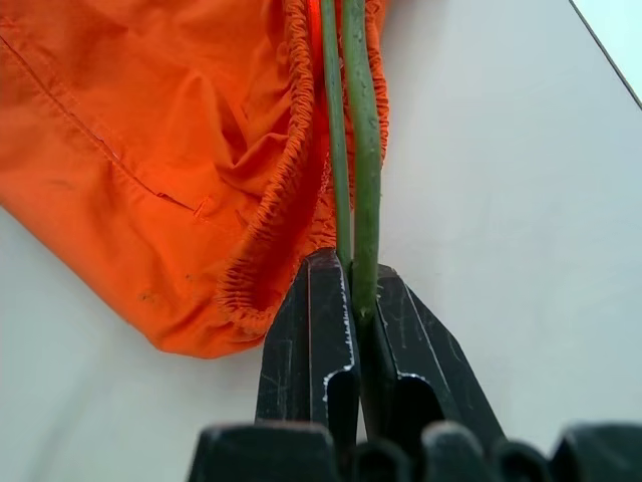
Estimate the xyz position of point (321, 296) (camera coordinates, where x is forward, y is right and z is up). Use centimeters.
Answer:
(6.8, 0.1, -1.0)

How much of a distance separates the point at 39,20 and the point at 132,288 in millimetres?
129

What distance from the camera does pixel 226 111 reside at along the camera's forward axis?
0.500 ft

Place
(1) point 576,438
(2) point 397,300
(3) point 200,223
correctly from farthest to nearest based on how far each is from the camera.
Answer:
(3) point 200,223
(2) point 397,300
(1) point 576,438

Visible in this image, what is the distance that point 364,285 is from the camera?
6.9 centimetres

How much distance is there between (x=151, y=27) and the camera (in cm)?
16.9

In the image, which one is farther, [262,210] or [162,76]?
[162,76]

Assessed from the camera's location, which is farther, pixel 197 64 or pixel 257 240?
pixel 197 64

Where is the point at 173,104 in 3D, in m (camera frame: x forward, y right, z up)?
(0.160, -0.058, 0.055)

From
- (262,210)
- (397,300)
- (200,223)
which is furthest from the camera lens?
(200,223)

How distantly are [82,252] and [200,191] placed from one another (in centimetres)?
4.5

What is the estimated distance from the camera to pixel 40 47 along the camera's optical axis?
0.163 m

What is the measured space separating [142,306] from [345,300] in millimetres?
88

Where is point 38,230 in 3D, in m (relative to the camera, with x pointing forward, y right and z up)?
(0.139, -0.098, 0.003)

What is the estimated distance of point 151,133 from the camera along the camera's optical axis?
15.8 cm

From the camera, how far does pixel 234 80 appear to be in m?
0.161

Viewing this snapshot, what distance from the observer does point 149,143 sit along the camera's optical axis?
0.515 feet

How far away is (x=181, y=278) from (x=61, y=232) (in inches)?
1.84

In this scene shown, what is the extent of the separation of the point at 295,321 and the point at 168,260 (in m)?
0.084

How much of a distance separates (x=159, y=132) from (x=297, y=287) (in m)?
0.117

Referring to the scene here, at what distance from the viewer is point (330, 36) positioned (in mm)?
88

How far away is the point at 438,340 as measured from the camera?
0.064 m

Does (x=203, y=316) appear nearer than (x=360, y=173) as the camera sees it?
No
